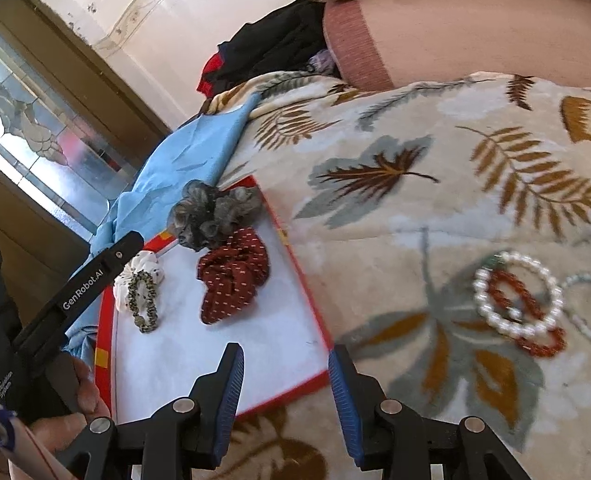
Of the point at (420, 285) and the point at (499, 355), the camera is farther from the point at (420, 285).
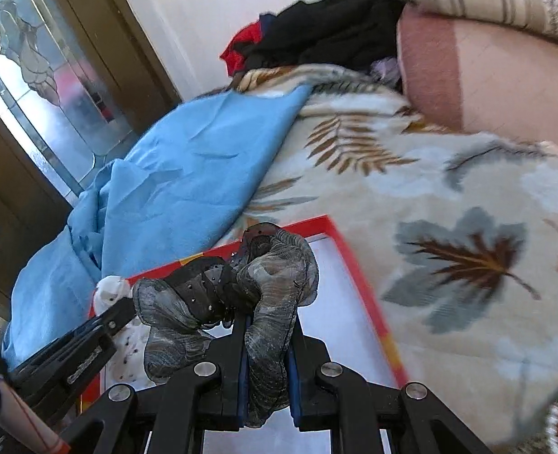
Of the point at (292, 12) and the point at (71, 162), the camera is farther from the point at (71, 162).
